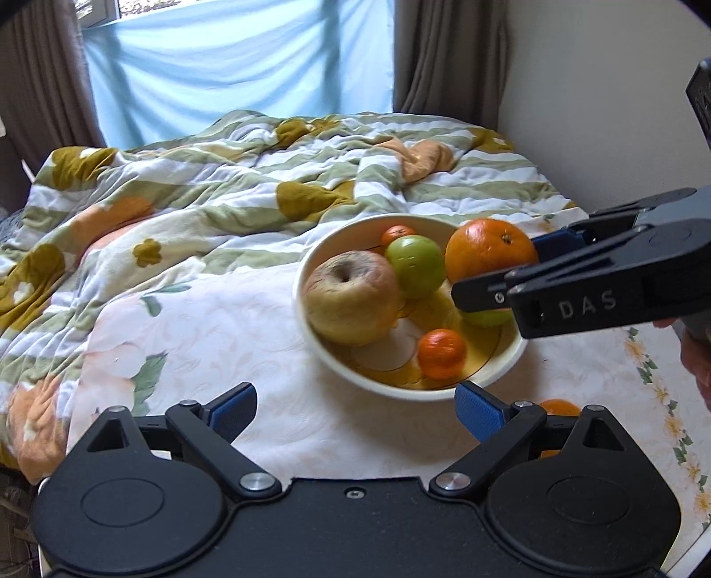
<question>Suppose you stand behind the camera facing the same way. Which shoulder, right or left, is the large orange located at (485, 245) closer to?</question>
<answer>right</answer>
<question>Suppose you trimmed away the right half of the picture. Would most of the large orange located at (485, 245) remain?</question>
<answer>no</answer>
